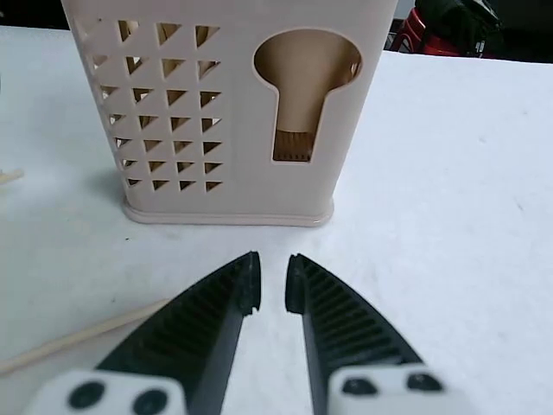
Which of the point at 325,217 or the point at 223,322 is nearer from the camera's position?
the point at 223,322

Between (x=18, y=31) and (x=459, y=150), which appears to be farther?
(x=18, y=31)

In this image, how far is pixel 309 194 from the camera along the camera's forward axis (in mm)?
237

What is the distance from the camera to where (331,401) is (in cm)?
7.3

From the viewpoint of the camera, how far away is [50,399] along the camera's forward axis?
71mm

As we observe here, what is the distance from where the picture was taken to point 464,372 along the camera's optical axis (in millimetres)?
210

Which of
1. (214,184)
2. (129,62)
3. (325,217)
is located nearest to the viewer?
(129,62)

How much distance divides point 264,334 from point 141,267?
0.08 m

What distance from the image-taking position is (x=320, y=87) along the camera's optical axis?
18.2cm

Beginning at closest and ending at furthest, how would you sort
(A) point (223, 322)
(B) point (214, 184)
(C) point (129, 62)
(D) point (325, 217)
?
(A) point (223, 322)
(C) point (129, 62)
(B) point (214, 184)
(D) point (325, 217)

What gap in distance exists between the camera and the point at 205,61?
16.7 centimetres

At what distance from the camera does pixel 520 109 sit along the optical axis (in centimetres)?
38.7

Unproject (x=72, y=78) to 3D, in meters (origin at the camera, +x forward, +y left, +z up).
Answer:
(0.347, 0.187, 0.115)

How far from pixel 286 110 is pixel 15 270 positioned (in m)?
0.18

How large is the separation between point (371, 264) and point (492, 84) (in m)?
0.28

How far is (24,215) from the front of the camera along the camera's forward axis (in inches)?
9.73

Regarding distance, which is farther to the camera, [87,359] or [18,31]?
[18,31]

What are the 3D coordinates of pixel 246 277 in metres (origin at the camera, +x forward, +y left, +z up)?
(0.129, 0.012, -0.023)

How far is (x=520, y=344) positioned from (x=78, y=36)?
10.61 inches

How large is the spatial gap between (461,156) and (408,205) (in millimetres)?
83

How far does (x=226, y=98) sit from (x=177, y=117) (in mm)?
25

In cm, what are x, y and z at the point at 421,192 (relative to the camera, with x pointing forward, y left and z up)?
(29.8, -10.5, 1.2)

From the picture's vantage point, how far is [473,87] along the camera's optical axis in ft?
1.33
